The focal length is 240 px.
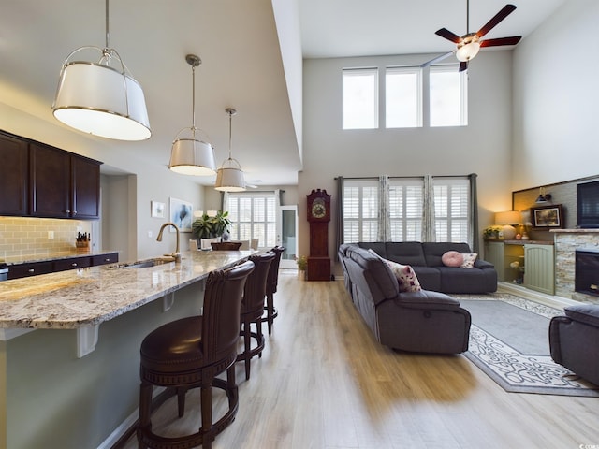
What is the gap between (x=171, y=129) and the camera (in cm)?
358

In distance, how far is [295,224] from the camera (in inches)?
302

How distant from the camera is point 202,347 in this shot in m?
1.23

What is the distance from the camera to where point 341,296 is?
14.7 ft

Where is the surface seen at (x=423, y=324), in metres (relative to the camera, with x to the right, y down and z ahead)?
(1.22, 0.98, 2.39)

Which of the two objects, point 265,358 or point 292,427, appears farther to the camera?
point 265,358

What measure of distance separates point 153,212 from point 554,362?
21.0 ft

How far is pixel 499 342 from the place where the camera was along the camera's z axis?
2666mm

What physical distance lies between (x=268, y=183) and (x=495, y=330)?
6.42 m

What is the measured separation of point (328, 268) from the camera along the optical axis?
580 cm

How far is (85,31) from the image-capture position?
6.02 ft

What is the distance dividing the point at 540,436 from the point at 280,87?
11.0 feet

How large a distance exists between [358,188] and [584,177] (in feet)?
12.7

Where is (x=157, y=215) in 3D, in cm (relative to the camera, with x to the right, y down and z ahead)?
(-313, -20, 538)

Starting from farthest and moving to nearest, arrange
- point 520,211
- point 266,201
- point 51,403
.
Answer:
1. point 266,201
2. point 520,211
3. point 51,403

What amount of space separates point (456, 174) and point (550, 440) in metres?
5.67

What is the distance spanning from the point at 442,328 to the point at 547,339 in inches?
57.5

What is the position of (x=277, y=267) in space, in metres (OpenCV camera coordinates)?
(-0.27, 0.52, 2.96)

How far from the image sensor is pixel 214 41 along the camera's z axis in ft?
6.21

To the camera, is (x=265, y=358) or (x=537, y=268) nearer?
(x=265, y=358)

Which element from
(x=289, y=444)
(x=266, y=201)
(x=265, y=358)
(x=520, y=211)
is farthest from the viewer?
(x=266, y=201)

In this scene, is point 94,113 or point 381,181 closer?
point 94,113

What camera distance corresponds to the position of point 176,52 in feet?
6.61
